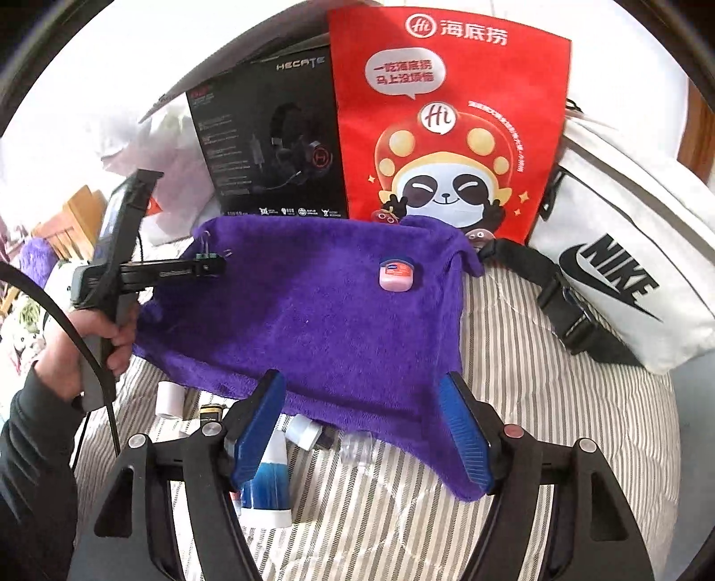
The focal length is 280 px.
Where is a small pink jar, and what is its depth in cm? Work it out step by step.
Pixel: (396, 273)
Edge pixels: (378, 275), (414, 275)
Apparent size = 414 - 378 = 36 px
Real size ≈ 3.5 cm
Distance from the camera = focal length * real size / apparent size = 280 * 3.5 / 36 = 27.2 cm
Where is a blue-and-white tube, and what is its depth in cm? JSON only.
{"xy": [267, 482], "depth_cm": 14.7}
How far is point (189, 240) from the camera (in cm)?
38.4
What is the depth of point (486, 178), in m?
0.24
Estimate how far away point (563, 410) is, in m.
0.18
